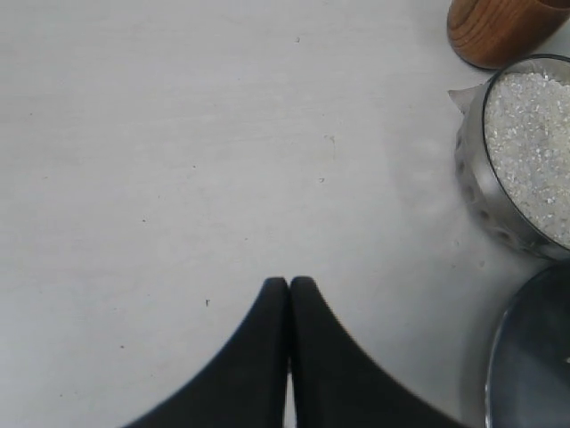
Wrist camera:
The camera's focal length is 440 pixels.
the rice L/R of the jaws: right
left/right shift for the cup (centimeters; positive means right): 15.8
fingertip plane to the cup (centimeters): 24.9
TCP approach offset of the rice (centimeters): 17.9
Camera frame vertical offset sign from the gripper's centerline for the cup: up
